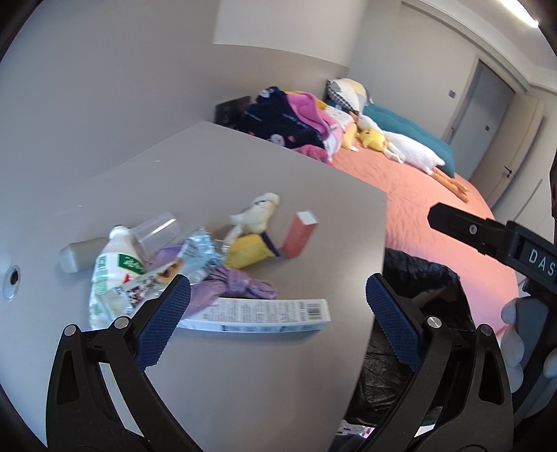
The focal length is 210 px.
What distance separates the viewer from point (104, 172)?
0.29 metres

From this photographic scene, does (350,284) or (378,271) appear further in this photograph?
(378,271)

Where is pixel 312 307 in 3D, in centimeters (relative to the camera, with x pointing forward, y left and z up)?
(19.8, -3.2, -8.5)

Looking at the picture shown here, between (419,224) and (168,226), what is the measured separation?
40.52 inches

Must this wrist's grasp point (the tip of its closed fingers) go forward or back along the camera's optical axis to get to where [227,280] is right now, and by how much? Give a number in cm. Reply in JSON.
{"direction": "forward", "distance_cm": 7.3}

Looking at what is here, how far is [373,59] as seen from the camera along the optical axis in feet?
6.33

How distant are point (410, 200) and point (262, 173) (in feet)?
3.15

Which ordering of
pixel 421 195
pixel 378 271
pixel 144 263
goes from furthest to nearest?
pixel 421 195
pixel 378 271
pixel 144 263

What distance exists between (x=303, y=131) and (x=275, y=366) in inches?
22.18

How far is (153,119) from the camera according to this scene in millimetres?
350

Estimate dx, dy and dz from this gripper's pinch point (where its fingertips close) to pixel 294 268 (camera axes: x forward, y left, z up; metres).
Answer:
(0.127, -0.018, -0.022)

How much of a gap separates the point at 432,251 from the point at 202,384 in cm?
97.7

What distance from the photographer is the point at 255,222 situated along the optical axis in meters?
0.26

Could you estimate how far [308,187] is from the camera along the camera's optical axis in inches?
14.87

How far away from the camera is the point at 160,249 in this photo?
0.22 m

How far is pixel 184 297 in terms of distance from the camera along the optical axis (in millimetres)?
99

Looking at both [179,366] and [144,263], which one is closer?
[179,366]

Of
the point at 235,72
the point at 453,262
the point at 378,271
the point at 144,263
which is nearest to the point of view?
the point at 144,263

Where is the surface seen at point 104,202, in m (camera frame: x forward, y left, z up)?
(0.257, 0.281, 0.030)

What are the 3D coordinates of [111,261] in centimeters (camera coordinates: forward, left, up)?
(16.4, 16.8, -4.0)

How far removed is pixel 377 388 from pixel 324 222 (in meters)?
0.32

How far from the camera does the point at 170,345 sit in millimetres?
163

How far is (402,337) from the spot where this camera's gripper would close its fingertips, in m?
0.08

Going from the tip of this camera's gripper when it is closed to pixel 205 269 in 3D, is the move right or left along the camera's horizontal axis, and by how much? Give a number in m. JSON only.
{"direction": "left", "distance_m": 0.070}

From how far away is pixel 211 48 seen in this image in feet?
1.20

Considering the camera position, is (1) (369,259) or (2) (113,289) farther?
(1) (369,259)

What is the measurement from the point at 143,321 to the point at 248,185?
0.30 m
